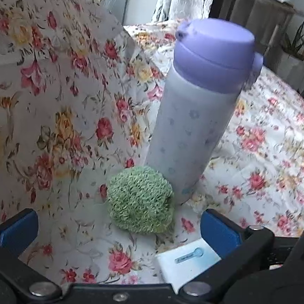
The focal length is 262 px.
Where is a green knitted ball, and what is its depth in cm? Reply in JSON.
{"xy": [141, 198], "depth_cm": 21.2}
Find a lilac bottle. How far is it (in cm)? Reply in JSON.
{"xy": [198, 111], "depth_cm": 18.3}
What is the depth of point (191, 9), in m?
0.677
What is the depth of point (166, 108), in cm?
20.4
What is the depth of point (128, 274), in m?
0.212
